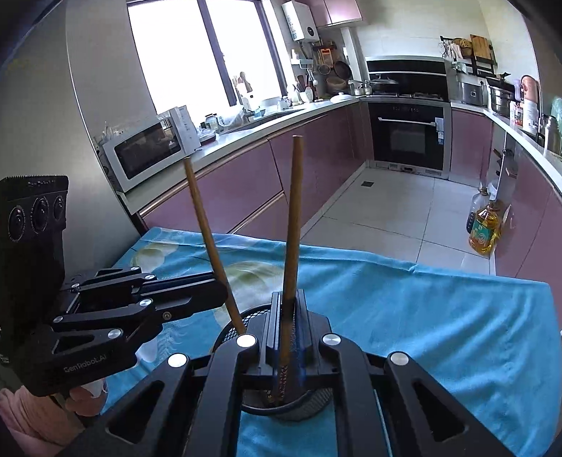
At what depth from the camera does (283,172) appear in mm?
1222

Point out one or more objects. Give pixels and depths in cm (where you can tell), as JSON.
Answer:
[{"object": "black mesh cup", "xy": [305, 401]}, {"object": "blue cloth", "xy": [445, 319], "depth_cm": 18.9}]

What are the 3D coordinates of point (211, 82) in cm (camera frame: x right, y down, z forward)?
(-54.7, -116.8, 141.4)

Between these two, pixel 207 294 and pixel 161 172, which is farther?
pixel 161 172

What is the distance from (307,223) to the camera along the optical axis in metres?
1.56

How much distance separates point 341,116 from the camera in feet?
5.41

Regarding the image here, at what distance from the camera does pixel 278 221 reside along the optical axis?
126.6 centimetres

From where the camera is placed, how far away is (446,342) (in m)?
0.17

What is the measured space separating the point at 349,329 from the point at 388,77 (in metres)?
2.54

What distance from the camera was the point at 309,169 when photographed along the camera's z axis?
143.8 cm

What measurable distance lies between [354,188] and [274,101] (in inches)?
42.54

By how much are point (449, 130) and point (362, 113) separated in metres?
0.89

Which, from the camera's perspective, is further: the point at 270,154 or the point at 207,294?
the point at 270,154

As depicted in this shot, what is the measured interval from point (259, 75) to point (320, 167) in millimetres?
1183

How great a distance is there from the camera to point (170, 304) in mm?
104

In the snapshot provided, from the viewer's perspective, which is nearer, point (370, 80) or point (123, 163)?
point (123, 163)

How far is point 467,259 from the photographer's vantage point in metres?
0.99

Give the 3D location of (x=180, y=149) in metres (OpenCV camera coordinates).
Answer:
(-0.453, -0.365, 0.882)
